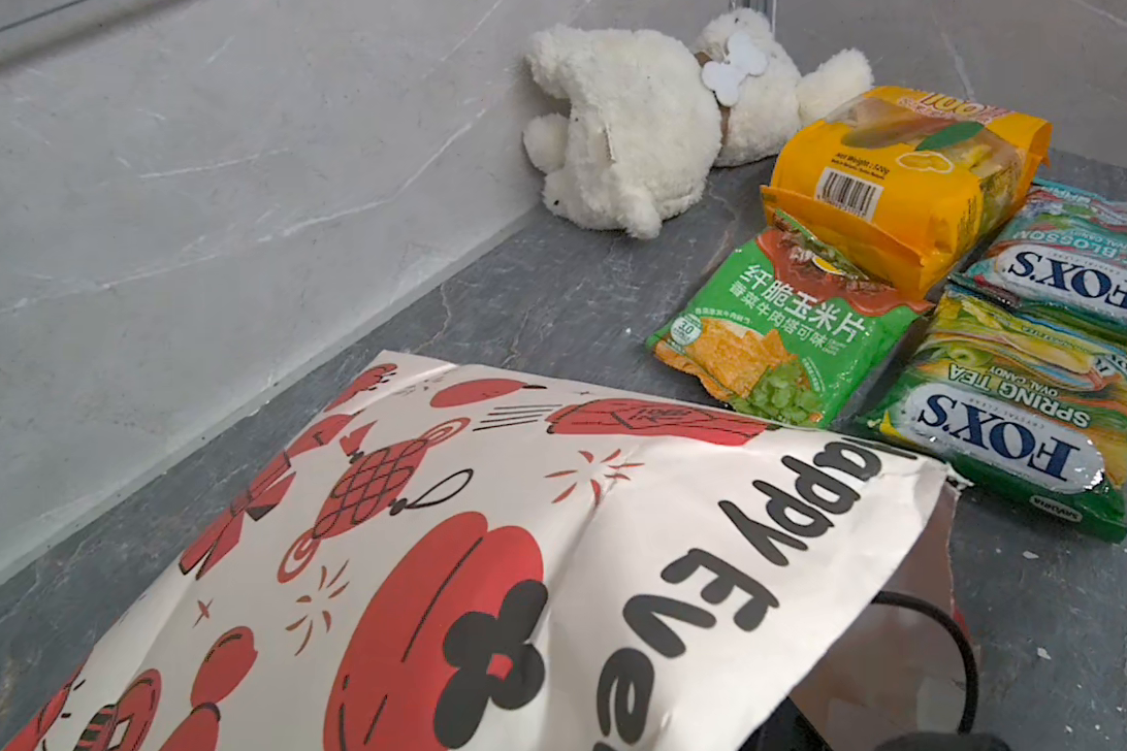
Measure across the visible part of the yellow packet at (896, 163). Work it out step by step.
Real span ≈ 14.4 cm
Endpoints: (820, 122), (1003, 222)
Apparent span = √((1003 − 820)² + (222 − 122)²) = 209 px
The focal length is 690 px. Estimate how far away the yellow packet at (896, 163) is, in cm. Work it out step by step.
Depth = focal length × real span ÷ apparent span = 690 × 14.4 ÷ 209 = 47.5 cm
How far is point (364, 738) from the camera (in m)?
0.131
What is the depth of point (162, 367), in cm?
45.8
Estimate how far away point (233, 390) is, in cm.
49.6
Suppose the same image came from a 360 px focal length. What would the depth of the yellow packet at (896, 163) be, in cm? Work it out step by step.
Depth = focal length × real span ÷ apparent span = 360 × 14.4 ÷ 209 = 24.8 cm
